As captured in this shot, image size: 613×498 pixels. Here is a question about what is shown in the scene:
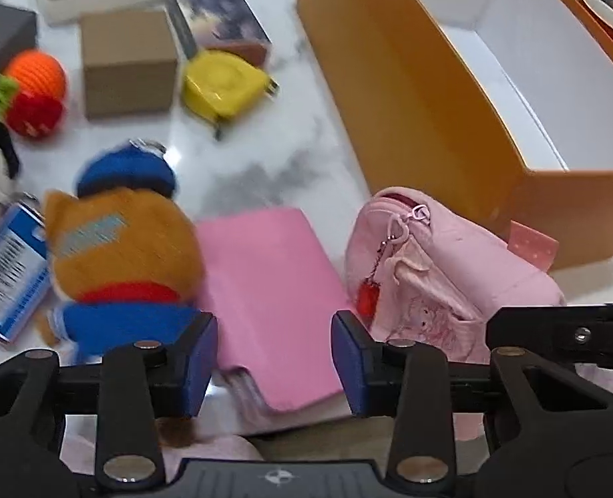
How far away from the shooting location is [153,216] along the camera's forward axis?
203 mm

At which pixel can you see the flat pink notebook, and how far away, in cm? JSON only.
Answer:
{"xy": [268, 285], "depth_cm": 23.5}

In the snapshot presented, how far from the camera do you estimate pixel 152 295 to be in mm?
189

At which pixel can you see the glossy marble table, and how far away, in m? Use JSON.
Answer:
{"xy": [248, 153], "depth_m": 0.305}

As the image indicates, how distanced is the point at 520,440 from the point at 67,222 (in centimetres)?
18.8

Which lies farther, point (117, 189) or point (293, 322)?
point (293, 322)

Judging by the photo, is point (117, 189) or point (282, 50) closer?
point (117, 189)

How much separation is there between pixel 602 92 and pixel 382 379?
14.57 inches

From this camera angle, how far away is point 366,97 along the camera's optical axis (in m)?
0.31

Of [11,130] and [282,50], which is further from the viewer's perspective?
[282,50]

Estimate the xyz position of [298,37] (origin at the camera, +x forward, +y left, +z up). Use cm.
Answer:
(38.4, 0.6, 17.3)

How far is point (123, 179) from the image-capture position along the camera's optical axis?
202mm

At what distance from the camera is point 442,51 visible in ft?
0.76

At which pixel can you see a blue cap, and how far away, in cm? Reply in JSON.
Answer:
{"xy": [127, 171], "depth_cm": 20.3}

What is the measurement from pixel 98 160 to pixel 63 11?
194 millimetres

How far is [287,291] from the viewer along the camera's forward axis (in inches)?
9.28

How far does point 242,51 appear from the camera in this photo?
1.073ft

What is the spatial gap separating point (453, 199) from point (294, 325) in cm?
9.8

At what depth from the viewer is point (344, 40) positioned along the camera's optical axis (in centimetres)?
32.6

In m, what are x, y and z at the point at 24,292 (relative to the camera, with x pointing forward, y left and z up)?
(0.206, 0.131, -0.023)
